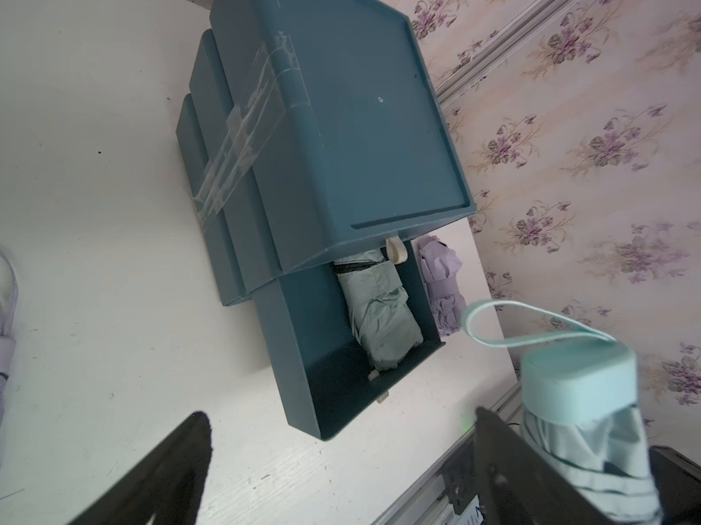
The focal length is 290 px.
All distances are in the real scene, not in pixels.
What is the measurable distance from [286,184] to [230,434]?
26.8 cm

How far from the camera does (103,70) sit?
32.4 centimetres

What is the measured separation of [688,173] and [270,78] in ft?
2.583

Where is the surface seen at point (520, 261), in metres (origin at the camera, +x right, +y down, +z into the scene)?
(0.449, -0.002, 0.783)

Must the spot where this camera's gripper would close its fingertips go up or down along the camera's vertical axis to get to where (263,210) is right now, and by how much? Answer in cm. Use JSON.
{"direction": "up", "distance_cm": 8.7}

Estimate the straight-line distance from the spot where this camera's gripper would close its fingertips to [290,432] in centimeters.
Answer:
30.7

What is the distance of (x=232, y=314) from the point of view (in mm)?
347

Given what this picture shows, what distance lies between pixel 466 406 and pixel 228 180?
573 mm

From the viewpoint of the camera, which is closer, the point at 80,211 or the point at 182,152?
the point at 80,211

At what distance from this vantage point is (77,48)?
0.314 meters

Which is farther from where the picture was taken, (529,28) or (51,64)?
(529,28)

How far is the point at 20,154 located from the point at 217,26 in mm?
217

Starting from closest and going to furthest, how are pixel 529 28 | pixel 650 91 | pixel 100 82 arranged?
pixel 100 82 → pixel 650 91 → pixel 529 28

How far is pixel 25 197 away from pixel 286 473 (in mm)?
366

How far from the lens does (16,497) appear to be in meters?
0.219

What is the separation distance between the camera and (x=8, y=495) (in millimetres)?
217

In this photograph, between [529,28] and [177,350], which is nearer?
[177,350]

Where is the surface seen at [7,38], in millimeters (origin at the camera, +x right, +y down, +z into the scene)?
(-332, -204, 279)

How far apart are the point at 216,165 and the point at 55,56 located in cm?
21.8

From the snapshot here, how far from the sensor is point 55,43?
0.303 meters

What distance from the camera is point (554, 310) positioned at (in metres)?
0.743

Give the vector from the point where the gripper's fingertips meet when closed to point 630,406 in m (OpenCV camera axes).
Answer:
(0.154, 0.025, 0.068)

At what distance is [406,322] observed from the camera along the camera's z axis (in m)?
0.335

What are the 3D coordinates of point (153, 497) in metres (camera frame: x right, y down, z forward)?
(-0.045, 0.050, 0.067)

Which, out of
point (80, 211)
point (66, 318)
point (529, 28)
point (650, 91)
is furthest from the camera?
point (529, 28)

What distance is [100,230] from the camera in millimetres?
288

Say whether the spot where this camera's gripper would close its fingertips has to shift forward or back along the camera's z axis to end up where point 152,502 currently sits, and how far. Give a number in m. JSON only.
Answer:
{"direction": "back", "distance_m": 0.029}
